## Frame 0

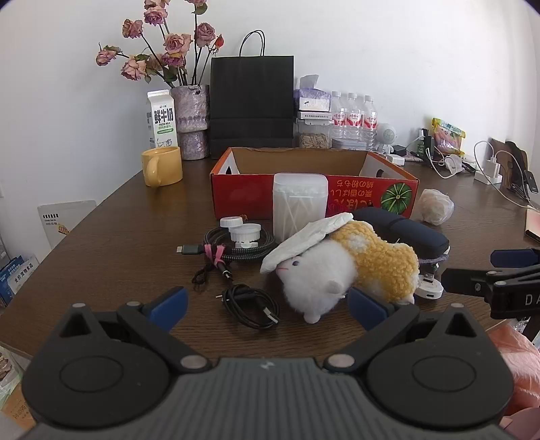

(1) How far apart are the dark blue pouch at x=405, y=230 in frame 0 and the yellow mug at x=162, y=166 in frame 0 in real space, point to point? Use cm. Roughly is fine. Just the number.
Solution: 49
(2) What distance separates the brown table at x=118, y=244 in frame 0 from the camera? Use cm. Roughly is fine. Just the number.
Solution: 32
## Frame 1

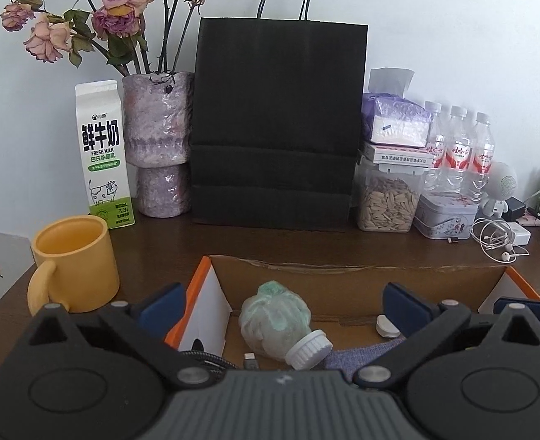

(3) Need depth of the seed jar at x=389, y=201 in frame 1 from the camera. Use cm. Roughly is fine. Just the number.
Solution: 47
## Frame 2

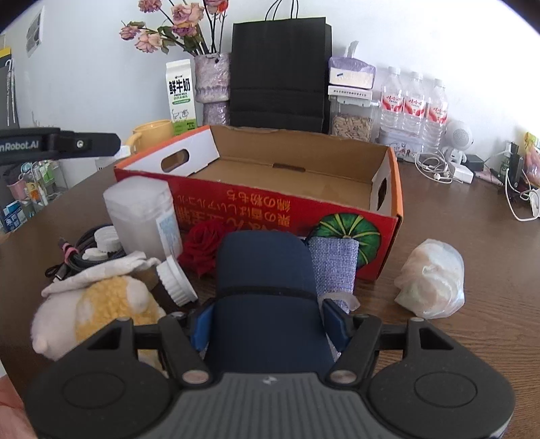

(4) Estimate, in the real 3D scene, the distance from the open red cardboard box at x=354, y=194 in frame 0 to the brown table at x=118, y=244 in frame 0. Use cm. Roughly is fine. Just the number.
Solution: 36
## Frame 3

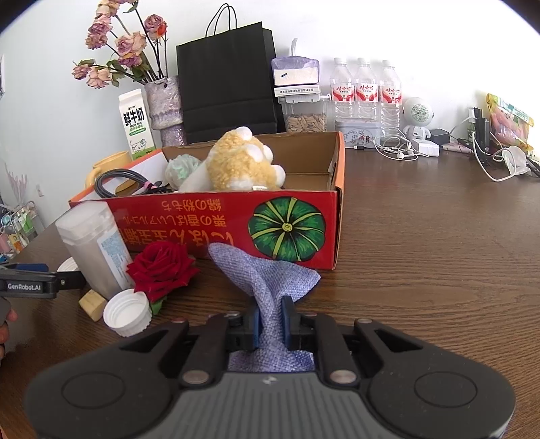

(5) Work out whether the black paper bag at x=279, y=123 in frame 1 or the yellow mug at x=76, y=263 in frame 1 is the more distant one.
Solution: black paper bag
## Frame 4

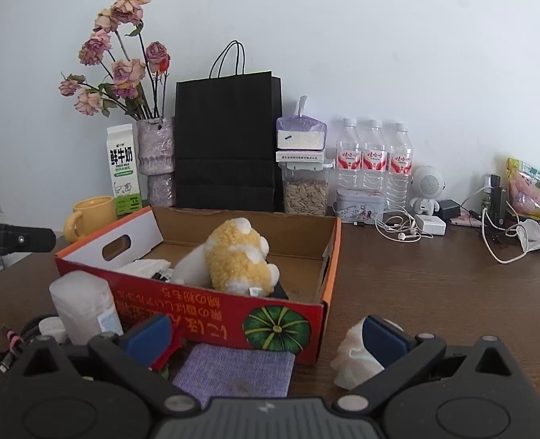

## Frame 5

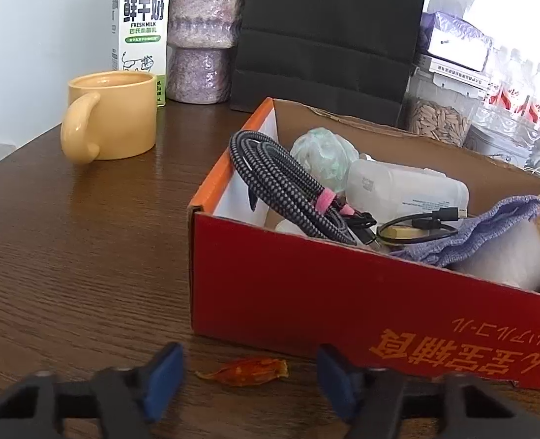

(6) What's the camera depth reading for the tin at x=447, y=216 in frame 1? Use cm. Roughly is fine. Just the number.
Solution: 46
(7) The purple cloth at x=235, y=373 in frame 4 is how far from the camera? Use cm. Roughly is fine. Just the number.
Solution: 23
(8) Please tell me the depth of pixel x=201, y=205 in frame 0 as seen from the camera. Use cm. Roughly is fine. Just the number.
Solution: 44
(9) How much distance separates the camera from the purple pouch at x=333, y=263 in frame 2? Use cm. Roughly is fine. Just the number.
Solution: 18
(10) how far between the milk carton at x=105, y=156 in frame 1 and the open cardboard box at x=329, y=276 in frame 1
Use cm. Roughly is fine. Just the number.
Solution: 36
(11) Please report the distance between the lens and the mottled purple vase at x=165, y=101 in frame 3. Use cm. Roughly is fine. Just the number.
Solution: 56
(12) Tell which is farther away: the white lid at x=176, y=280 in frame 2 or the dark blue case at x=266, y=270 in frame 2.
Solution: white lid
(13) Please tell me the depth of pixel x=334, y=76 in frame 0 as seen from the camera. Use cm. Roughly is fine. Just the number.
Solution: 75
